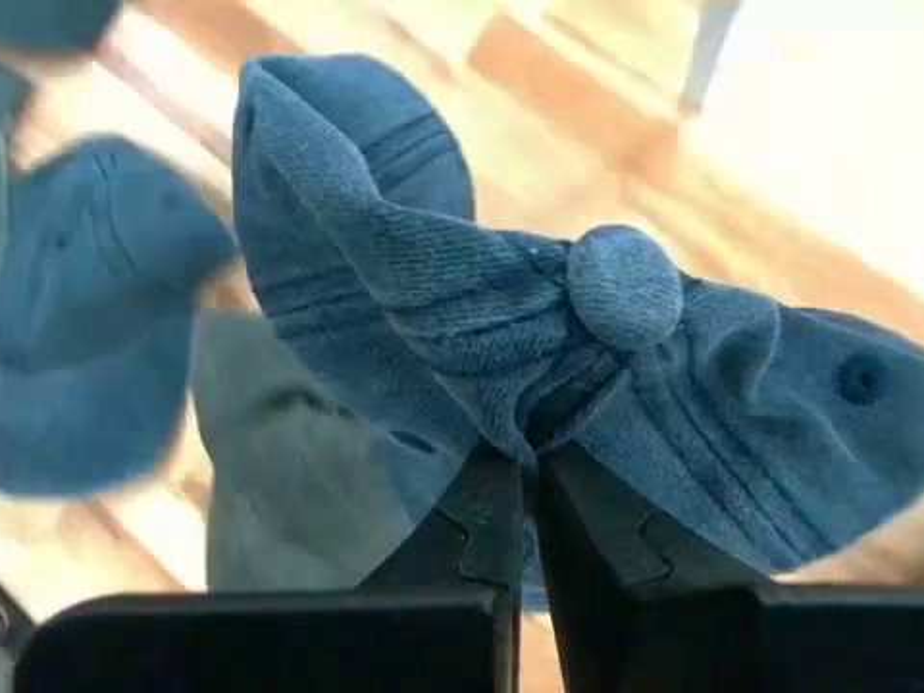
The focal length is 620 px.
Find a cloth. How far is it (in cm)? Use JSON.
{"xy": [122, 241], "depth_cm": 32.7}
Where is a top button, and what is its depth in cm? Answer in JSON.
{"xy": [626, 295], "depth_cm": 9.9}
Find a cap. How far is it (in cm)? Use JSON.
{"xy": [767, 412], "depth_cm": 11.2}
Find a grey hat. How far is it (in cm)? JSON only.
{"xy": [310, 518], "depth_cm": 32.3}
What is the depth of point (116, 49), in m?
0.410
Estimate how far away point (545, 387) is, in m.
0.104
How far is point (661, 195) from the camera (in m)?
0.337
